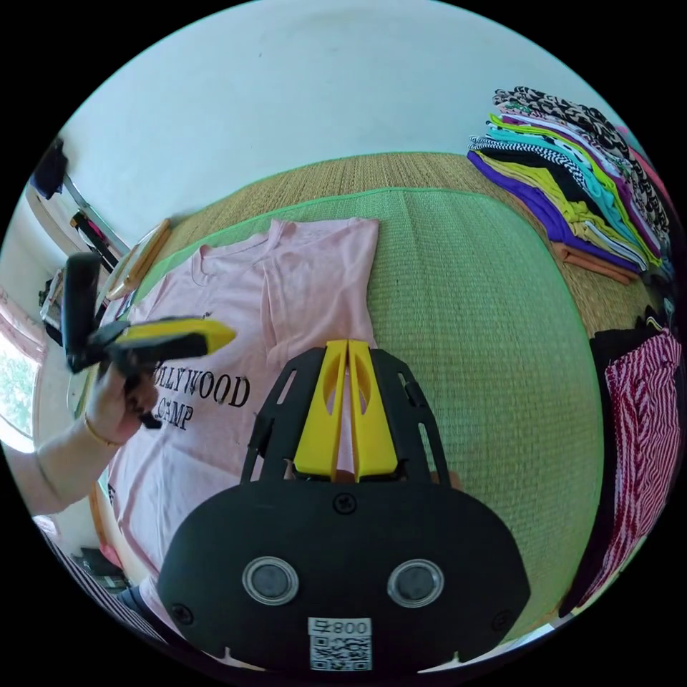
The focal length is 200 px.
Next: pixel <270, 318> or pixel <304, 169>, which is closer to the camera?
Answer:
pixel <270, 318>
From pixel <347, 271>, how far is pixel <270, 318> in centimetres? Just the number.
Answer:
12.4
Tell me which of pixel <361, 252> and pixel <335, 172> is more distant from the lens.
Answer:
pixel <335, 172>
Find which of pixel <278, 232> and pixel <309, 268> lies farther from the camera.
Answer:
pixel <278, 232>
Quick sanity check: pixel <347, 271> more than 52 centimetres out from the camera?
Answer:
No.
